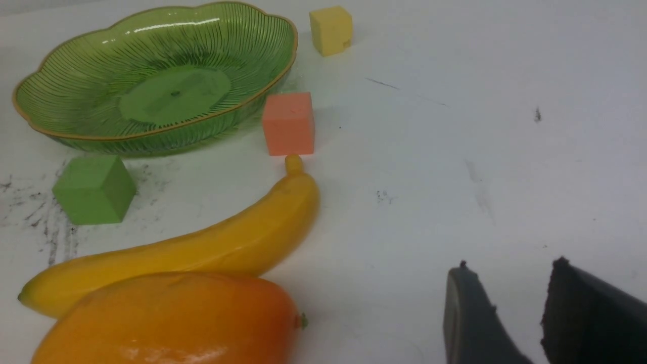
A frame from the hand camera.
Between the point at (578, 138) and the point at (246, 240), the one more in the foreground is the point at (246, 240).
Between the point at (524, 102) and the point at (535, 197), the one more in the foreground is the point at (535, 197).
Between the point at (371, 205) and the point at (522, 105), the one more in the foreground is the point at (371, 205).
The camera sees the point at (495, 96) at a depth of 40.6 cm.
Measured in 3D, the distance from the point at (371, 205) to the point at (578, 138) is 17.4 cm.
